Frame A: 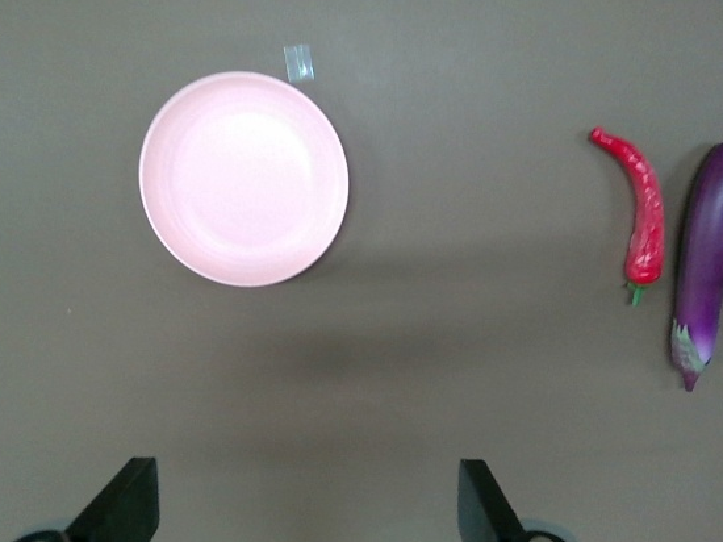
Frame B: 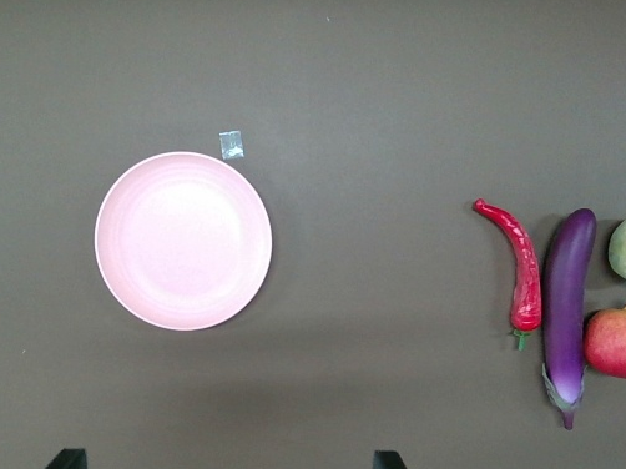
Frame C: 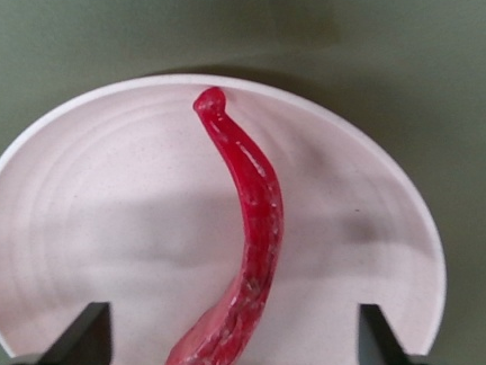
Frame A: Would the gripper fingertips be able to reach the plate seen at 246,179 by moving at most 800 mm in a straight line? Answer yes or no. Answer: yes
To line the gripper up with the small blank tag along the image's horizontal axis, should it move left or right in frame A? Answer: left
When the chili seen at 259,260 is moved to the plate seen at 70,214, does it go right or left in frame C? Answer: left
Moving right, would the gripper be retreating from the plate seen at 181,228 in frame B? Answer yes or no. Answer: yes
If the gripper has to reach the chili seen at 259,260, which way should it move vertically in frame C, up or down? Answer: up
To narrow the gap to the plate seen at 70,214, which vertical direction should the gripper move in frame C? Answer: up
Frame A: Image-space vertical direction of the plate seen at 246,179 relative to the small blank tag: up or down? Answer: down
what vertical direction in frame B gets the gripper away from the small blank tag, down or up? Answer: down
